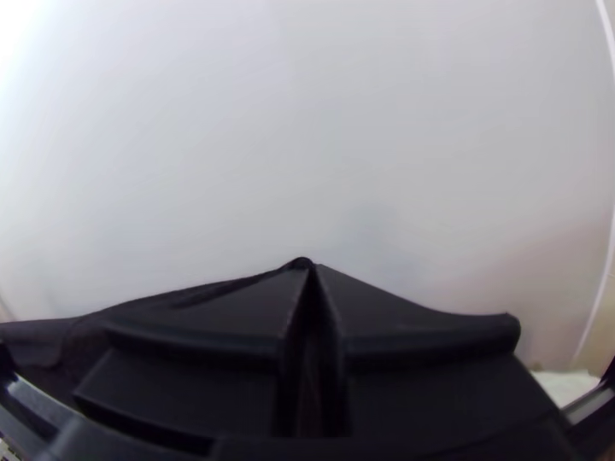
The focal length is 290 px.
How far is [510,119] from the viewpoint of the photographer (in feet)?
0.894

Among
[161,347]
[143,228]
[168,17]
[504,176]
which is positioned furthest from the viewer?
[143,228]

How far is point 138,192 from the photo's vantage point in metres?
0.367

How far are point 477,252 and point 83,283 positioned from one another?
2.422 feet

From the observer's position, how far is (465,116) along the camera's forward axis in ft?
0.915

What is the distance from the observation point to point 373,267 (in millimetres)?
390

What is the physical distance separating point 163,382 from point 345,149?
12.03 inches

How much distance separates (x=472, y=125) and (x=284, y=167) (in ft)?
0.744

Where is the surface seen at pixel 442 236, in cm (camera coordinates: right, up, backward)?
(17.8, -1.2, -36.0)

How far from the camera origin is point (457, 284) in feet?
1.311

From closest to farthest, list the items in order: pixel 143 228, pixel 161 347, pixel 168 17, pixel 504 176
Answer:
pixel 161 347, pixel 168 17, pixel 504 176, pixel 143 228

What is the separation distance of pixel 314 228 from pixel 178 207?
0.187 metres

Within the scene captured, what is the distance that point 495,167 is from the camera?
0.307 meters

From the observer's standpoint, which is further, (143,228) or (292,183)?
(143,228)

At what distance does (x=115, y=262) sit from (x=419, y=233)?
49.8 centimetres

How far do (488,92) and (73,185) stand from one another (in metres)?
0.625

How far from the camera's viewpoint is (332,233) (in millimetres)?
369

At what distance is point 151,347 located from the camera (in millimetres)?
39

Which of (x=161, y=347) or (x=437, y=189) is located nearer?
(x=161, y=347)

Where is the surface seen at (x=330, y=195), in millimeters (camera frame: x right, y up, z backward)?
(27, 42, -343)

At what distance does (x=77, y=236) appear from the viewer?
0.431 m

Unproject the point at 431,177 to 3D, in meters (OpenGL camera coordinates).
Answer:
(0.147, 0.061, -0.321)

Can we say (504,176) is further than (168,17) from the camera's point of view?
Yes
